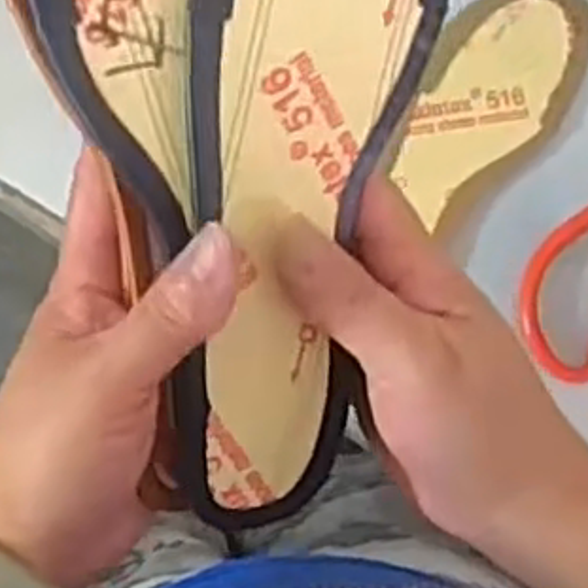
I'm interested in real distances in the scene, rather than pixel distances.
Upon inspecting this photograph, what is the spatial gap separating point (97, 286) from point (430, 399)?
10.5cm

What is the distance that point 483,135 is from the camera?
2.043ft

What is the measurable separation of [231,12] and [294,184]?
0.053m

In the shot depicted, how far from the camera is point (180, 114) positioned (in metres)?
0.339

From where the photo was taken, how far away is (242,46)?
335 mm

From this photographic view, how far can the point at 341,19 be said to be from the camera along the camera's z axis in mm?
345

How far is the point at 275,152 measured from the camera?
347mm

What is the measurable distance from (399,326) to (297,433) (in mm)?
61

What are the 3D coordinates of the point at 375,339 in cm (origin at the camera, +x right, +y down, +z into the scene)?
(2.3, 1.3, 34.8)

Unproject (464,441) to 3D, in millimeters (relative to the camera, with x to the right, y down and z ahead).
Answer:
(50, 44, 356)

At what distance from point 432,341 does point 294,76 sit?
86 mm

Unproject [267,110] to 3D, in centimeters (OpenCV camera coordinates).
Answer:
(-0.7, -5.2, 34.3)

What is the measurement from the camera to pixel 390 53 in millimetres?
356

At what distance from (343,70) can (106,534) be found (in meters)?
0.155

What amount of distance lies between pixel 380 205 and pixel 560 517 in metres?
0.107

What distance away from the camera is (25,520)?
1.126 ft

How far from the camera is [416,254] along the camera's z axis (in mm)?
365

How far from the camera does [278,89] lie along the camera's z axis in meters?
0.343
